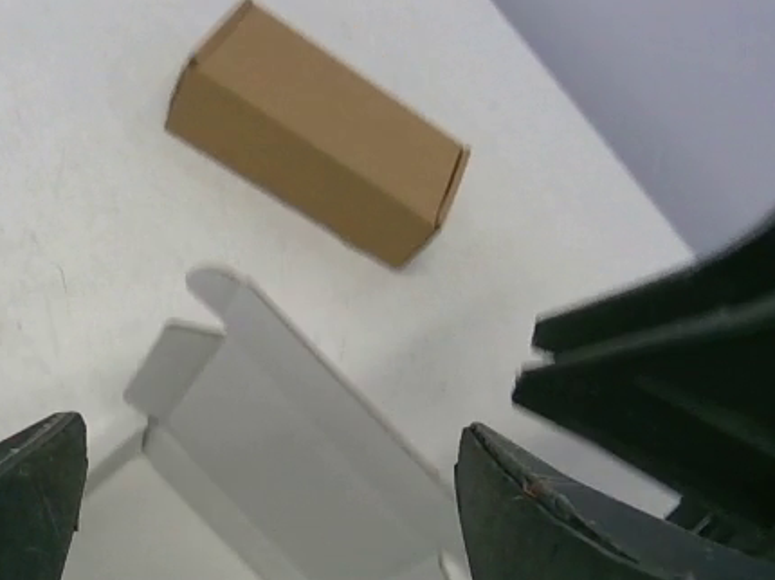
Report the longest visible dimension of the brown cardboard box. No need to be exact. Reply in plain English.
The estimate for the length of the brown cardboard box is 177 mm.
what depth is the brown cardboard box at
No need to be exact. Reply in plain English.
By my estimate, the brown cardboard box is 420 mm from the camera.
